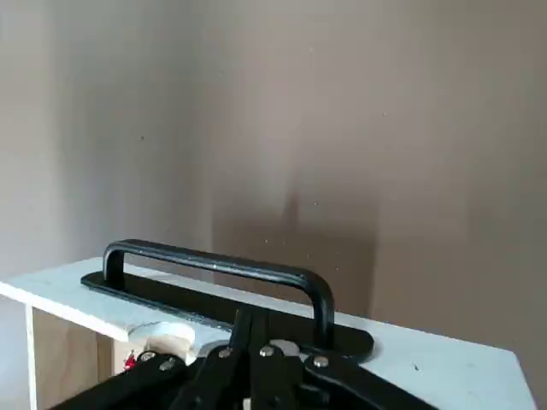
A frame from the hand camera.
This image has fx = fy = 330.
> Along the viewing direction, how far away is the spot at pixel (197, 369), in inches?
4.2
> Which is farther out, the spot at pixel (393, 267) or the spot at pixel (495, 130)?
spot at pixel (393, 267)
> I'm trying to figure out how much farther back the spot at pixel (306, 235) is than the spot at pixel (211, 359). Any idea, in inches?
8.6
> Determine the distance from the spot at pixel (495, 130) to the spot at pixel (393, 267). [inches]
5.3
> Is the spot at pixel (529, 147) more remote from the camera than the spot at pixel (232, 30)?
no
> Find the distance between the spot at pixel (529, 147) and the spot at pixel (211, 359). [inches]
10.1
